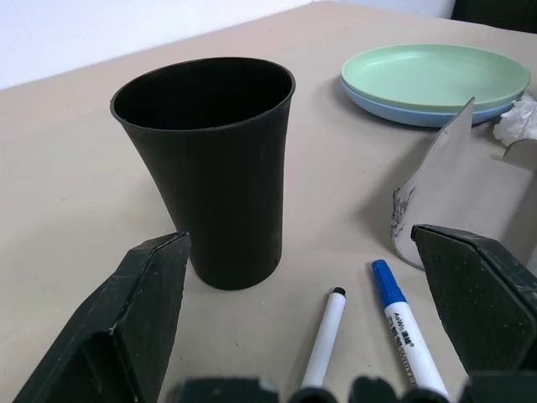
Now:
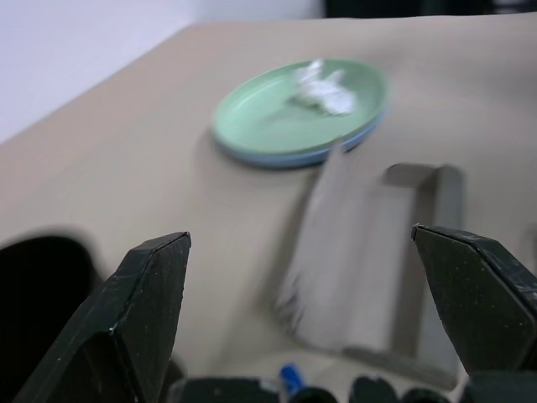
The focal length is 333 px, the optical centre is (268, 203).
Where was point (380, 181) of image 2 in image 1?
[500, 157]
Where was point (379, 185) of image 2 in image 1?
[498, 159]
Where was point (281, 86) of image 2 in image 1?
[412, 62]
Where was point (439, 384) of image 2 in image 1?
hidden
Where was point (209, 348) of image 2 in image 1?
[303, 232]
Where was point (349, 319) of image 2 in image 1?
hidden
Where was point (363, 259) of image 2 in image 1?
[469, 209]
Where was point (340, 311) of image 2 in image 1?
hidden
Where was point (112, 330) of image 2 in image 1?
on the gripper
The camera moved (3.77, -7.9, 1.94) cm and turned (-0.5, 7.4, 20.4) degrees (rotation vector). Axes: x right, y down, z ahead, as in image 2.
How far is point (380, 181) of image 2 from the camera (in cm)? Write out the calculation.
Same point in image 1: (500, 157)
Lens distortion: small
With the camera's turn undone = (500, 157) rotated by (0.5, -7.4, -20.4) degrees = (414, 92)
Disparity in y = 92 - 181 = -89 px
Pixels from centre = 92 - 203 = -111 px
Depth = (focal length · move down - pixels from centre · move ahead) / disparity = (333 · (-7.9) - (-111) · 1.94) / (-89) = (-2630.7 - (-215.34)) / (-89) = -2415.36 / (-89) = 27.1 cm
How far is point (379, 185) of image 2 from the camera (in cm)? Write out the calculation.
Same point in image 1: (498, 159)
Lens distortion: small
With the camera's turn undone = (498, 159) rotated by (0.5, -7.4, -20.4) degrees = (413, 94)
Disparity in y = 94 - 185 = -91 px
Pixels from centre = 94 - 203 = -109 px
Depth = (focal length · move down - pixels from centre · move ahead) / disparity = (333 · (-7.9) - (-109) · 1.94) / (-91) = (-2630.7 - (-211.46)) / (-91) = -2419.24 / (-91) = 26.6 cm
